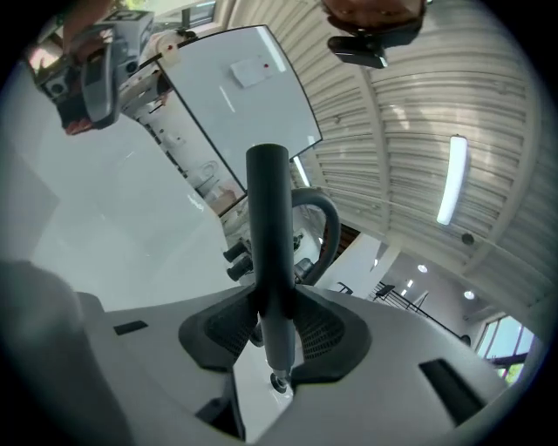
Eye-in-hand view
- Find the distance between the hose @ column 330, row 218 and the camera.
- approximately 0.227 m
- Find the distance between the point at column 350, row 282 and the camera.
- approximately 3.373 m
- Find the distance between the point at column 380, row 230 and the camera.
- approximately 2.565 m
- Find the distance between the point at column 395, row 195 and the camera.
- approximately 1.922 m
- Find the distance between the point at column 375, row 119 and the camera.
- approximately 1.264 m
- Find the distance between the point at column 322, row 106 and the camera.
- approximately 1.920 m
